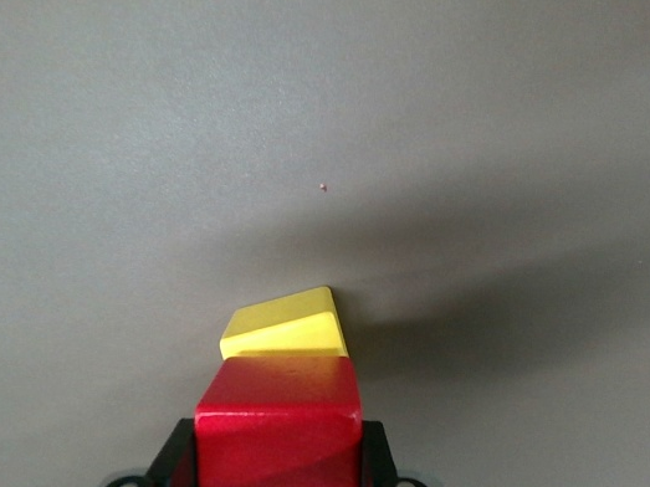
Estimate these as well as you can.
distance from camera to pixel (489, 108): 235 millimetres
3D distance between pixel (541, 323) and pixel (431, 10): 165 millimetres
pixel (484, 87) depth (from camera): 233 millimetres
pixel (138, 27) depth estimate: 224 millimetres
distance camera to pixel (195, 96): 230 millimetres
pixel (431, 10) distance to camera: 226 millimetres
